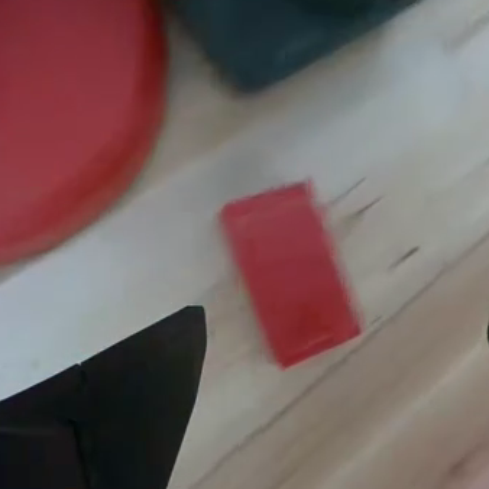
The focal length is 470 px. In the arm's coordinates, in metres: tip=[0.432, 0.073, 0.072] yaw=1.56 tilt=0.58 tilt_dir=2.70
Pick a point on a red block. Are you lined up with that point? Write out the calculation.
Red block: at (290, 272)
Going straight down, the gripper lands at: (294, 325)
Error right in the image ≈ -0.002 m
Error up in the image ≈ 0.018 m
Image right, in the arm's axes = (cos(yaw), sin(yaw)) = (cos(1.56), sin(1.56)) = (0.011, 1.000)
Image up, in the arm's axes = (-sin(yaw), cos(yaw)) = (-1.000, 0.011)
Move = error right × image right + error up × image up = -0.002 × (0.011, 1.000) + 0.018 × (-1.000, 0.011) = (-0.018, -0.002) m
Target = tip + move = (0.432, 0.073) + (-0.018, -0.002) = (0.414, 0.071) m
Distance to move = √((-0.018)² + (-0.002)²) = 0.018 m
Lined up (within 0.02 m)? 0.018 < 0.02, so yes
